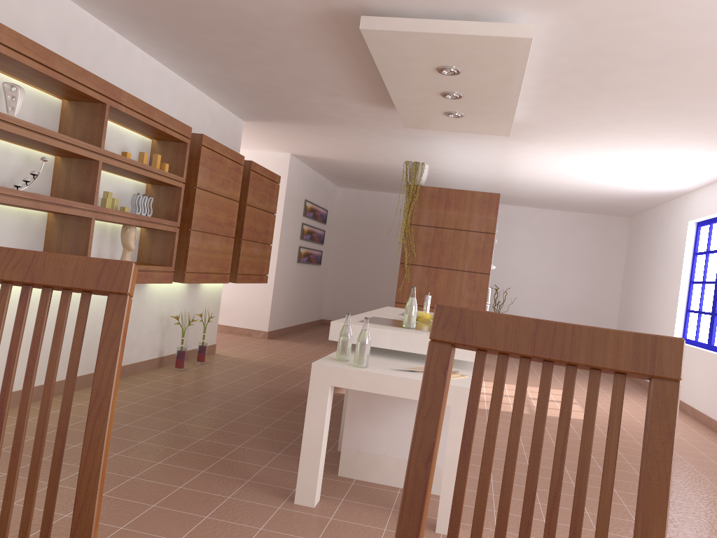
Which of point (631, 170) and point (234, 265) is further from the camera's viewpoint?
point (631, 170)

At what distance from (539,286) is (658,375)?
10125 mm

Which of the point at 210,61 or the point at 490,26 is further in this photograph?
the point at 210,61

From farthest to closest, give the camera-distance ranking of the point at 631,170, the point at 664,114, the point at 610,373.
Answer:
1. the point at 631,170
2. the point at 664,114
3. the point at 610,373

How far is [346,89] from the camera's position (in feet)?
16.2

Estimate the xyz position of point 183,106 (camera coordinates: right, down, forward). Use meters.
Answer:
(-1.50, -1.39, 5.31)

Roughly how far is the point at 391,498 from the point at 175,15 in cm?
308

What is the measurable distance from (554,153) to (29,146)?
4.79m

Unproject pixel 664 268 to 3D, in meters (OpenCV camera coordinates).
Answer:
(3.99, 0.00, 8.10)

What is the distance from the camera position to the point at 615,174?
22.7 feet

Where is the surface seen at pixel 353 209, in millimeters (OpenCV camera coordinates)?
(-95, -1079, 11190)

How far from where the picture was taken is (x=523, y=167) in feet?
23.7

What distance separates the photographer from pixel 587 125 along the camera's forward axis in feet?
16.8

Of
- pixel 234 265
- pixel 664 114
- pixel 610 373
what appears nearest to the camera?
pixel 610 373

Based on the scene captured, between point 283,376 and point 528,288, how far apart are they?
6.02 meters

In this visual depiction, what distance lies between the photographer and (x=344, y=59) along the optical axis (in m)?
4.25

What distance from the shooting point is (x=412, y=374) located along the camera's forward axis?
285 centimetres

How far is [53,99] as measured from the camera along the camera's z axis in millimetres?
3657

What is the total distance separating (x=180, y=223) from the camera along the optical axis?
4959mm

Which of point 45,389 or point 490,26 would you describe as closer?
point 45,389

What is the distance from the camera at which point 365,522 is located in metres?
2.70

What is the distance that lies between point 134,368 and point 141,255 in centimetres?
97

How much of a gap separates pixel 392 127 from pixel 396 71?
213 centimetres
